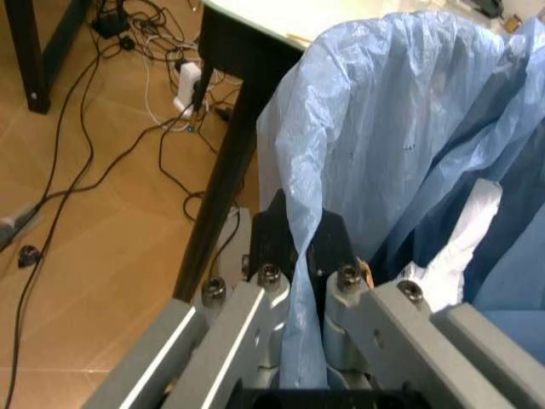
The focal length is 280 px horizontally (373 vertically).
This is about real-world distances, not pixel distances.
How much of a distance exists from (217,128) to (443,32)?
1.23 m

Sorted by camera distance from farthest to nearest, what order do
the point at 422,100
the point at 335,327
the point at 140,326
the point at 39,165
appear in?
the point at 39,165 → the point at 140,326 → the point at 422,100 → the point at 335,327

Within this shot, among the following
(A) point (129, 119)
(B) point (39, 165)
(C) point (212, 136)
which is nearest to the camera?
(B) point (39, 165)

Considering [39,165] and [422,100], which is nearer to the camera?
[422,100]

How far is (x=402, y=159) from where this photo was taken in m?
0.17

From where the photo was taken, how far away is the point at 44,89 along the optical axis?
3.076 ft

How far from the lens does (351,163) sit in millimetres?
166

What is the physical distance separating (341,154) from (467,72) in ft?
0.24

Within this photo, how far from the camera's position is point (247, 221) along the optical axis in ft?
3.46

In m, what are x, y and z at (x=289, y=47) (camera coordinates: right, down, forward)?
(0.015, -0.102, 0.235)

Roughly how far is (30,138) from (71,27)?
1.490 ft

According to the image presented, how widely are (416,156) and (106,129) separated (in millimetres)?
1168

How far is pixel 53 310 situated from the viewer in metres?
0.72

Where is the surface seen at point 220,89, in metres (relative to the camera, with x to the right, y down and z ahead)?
(-0.270, -0.463, 1.451)

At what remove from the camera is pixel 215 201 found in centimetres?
42.9

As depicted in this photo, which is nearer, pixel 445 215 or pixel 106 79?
pixel 445 215

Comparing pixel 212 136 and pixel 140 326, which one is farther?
pixel 212 136

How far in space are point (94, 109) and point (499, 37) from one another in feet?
4.13

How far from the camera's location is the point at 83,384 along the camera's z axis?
26.70 inches

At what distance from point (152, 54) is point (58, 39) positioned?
38.5 centimetres

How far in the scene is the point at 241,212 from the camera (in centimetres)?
106.6

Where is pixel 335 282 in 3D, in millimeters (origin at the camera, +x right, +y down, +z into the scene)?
(21, 18, 89)

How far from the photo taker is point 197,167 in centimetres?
114.4
